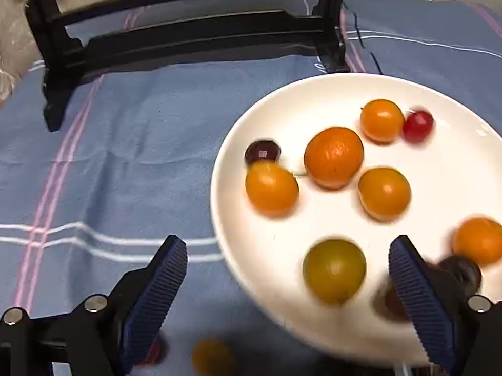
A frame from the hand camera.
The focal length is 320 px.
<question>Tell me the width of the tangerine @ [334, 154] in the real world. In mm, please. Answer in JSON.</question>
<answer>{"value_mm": 39}</answer>
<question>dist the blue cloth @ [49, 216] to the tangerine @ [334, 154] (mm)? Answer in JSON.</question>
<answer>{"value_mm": 245}</answer>
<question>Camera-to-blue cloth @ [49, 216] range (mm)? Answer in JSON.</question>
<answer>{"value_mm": 213}</answer>
